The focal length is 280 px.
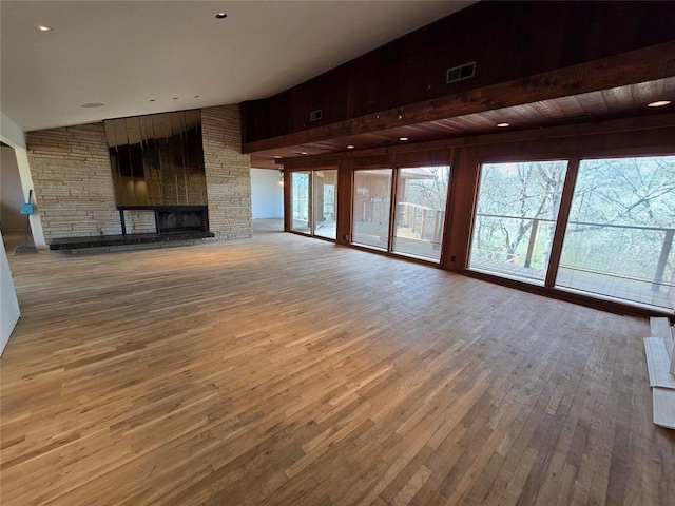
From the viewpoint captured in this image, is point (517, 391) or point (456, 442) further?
point (517, 391)

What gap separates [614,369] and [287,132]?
6.24 meters

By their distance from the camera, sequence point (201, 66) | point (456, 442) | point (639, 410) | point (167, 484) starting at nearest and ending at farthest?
1. point (167, 484)
2. point (456, 442)
3. point (639, 410)
4. point (201, 66)

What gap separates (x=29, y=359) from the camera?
239cm

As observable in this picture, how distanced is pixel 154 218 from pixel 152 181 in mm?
932

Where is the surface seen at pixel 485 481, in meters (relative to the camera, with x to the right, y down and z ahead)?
(0.77, 1.19, 1.48)

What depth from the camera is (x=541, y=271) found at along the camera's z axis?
4633mm

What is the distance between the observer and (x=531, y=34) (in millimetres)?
2754

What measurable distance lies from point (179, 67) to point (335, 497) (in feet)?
15.2

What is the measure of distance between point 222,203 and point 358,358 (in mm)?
6599

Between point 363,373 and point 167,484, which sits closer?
point 167,484

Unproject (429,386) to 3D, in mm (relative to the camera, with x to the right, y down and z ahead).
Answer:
(712, 1029, 2193)

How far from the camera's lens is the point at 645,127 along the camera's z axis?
3336mm

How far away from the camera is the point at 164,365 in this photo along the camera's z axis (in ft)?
7.78

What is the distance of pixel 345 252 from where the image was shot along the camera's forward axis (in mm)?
6828

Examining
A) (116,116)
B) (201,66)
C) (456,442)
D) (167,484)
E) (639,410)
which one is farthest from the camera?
(116,116)

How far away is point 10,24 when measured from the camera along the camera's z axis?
6.61ft

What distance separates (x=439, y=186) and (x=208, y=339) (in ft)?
16.4

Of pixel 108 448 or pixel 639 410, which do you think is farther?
pixel 639 410

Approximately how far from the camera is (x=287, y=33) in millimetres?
3230

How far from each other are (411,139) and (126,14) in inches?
167

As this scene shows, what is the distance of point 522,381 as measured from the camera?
2295 millimetres

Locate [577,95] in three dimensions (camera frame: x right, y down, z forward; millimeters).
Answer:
(2198, -1445, 2605)
